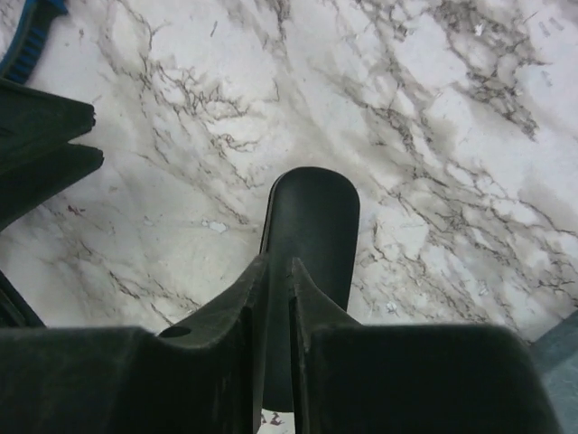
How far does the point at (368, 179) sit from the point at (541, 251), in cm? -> 13.9 centimeters.
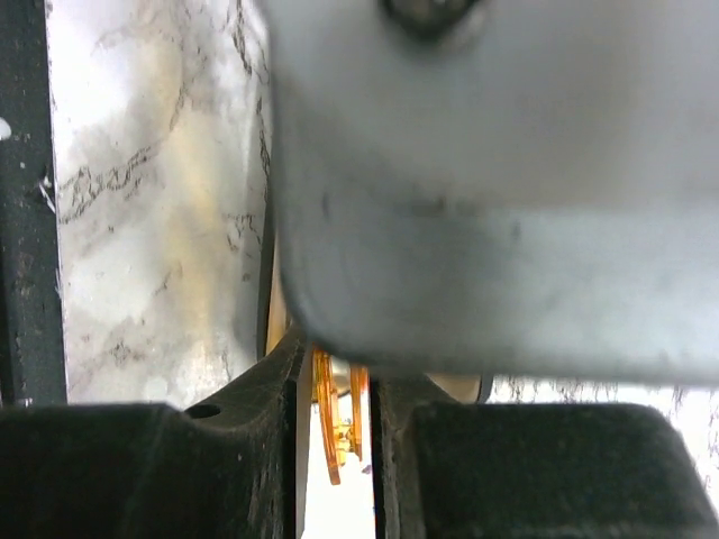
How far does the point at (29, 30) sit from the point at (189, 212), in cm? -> 7.9 centimeters.
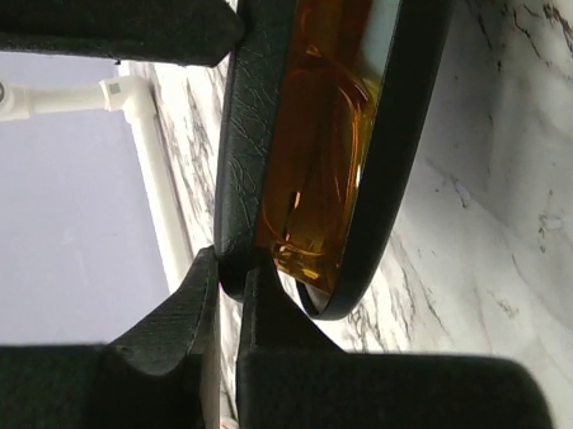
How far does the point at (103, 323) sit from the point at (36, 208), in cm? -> 18.2 centimeters.
